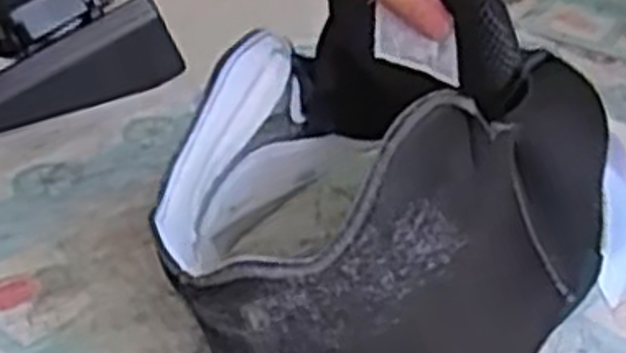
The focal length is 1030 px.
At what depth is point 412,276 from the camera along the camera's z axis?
418 millimetres

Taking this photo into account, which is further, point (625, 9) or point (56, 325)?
point (625, 9)

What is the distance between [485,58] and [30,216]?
0.320 meters

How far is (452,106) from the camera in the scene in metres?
0.427

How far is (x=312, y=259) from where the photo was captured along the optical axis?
40.2cm

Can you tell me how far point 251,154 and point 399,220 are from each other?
115 millimetres

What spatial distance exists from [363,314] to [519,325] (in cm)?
8.1

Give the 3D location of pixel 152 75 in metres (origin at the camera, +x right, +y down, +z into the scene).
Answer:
(-0.056, -0.035, 0.371)

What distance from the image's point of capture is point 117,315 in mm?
558

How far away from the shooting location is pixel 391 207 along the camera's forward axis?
1.346 ft

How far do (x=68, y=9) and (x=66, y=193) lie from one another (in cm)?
31.9

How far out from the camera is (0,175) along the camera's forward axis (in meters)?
0.664

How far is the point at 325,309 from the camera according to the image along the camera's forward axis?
0.413 metres

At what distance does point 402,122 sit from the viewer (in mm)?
414

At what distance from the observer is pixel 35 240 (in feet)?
2.007

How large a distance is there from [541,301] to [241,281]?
0.486 ft

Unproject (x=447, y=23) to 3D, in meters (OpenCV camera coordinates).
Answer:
(0.058, -0.065, 0.447)

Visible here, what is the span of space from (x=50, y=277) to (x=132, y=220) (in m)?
0.067

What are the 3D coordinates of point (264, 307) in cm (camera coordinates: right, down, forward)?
(-1.9, 5.2, 41.1)
